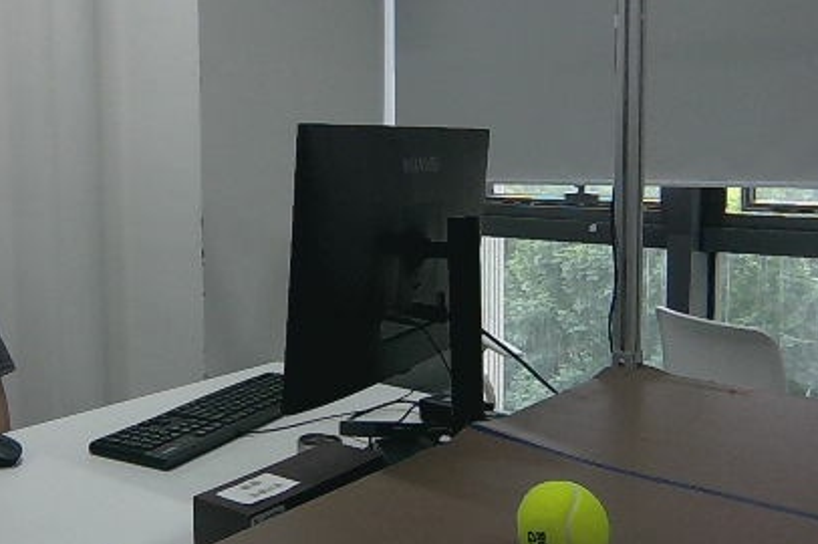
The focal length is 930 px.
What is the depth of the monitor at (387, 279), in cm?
115.4
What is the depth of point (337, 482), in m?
1.015
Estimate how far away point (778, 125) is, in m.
2.178
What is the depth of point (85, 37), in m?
2.516
